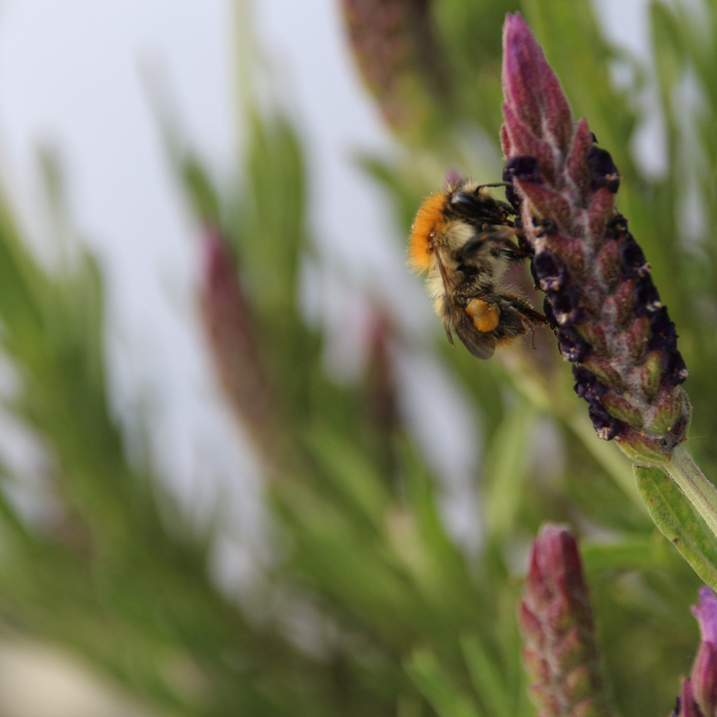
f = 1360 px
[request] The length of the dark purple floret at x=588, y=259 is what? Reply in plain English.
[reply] Best guess, 1.2 inches.
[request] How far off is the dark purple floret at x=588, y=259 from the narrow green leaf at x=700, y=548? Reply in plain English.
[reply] Close to 1.0 inches.
